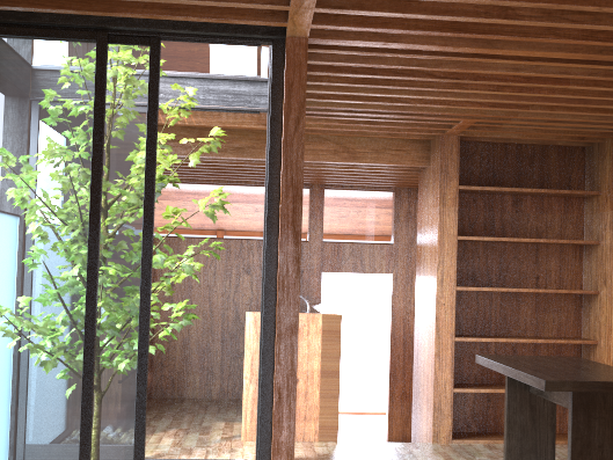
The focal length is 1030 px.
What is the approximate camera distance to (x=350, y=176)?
9.39m

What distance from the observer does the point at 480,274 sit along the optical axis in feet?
26.3

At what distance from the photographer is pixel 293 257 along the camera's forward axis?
4627 mm

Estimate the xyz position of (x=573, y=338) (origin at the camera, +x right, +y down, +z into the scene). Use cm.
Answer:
(206, 84, 780)

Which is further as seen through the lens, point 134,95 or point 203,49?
point 203,49

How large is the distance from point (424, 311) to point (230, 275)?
8.46 ft

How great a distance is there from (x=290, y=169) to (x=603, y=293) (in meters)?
3.79

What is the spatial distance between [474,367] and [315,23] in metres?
4.25

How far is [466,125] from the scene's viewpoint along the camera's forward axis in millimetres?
7126

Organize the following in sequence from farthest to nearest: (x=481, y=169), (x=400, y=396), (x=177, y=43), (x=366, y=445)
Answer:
(x=400, y=396), (x=481, y=169), (x=366, y=445), (x=177, y=43)

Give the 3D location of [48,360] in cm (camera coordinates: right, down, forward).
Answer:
(-112, 57, 459)

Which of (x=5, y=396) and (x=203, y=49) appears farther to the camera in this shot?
(x=203, y=49)

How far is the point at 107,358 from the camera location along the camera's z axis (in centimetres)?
465

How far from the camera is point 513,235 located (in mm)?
8029

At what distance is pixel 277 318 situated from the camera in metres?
4.61

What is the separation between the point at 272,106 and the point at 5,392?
172cm

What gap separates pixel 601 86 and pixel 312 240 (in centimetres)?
488

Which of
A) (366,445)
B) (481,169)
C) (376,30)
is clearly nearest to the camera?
(376,30)

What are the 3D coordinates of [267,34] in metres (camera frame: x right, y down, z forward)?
(-0.17, -0.88, 4.66)

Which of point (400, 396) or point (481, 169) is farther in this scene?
point (400, 396)

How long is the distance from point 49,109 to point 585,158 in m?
4.82

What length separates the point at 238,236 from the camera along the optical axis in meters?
10.1

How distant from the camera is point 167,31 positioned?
4681 millimetres
